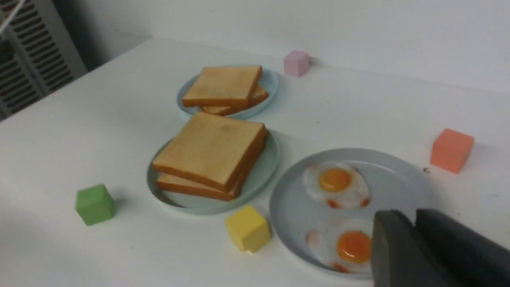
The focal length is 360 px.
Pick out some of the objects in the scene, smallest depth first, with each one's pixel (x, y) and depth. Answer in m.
1. fried egg: [343, 244]; 0.382 m
2. yellow cube: [248, 229]; 0.385 m
3. orange cube: [451, 150]; 0.430 m
4. gray plate: [393, 182]; 0.446 m
5. fried egg: [338, 185]; 0.447 m
6. green cube: [94, 205]; 0.460 m
7. bread slice: [170, 183]; 0.488 m
8. bread slice: [210, 150]; 0.489 m
9. green plate: [261, 173]; 0.497 m
10. bread slice: [259, 94]; 0.618 m
11. bread slice: [232, 86]; 0.621 m
12. pink cube: [296, 63]; 0.656 m
13. light blue plate: [269, 80]; 0.662 m

